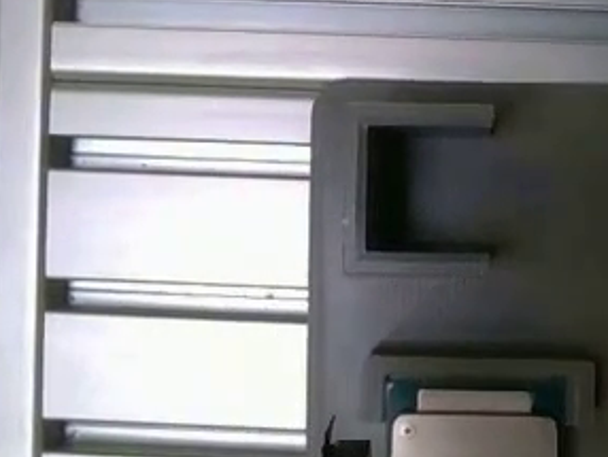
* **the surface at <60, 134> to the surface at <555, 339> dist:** 0.147 meters
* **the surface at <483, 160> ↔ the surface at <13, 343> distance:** 0.140 meters
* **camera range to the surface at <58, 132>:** 0.245 meters
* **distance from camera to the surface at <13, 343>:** 0.250 meters
